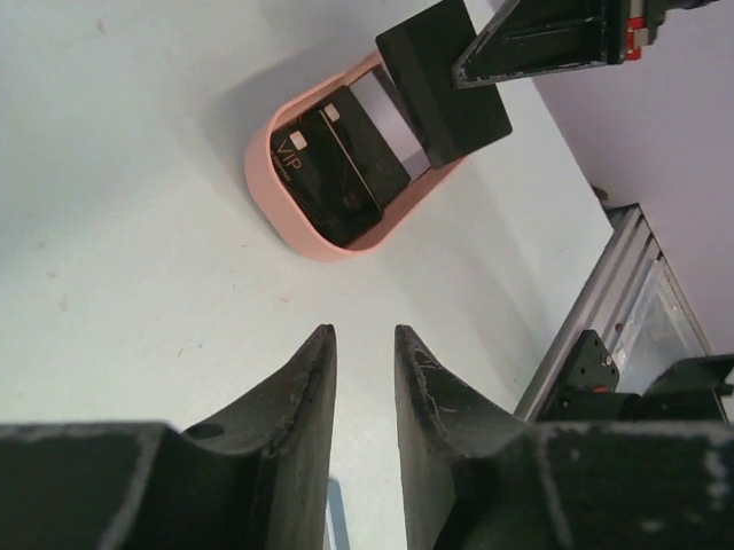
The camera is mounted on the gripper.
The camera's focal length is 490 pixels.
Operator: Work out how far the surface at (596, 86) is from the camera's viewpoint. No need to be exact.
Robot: 556 millimetres
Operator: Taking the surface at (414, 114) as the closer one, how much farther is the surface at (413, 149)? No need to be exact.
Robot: 98 millimetres
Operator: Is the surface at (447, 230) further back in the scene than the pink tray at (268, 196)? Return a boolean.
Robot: true
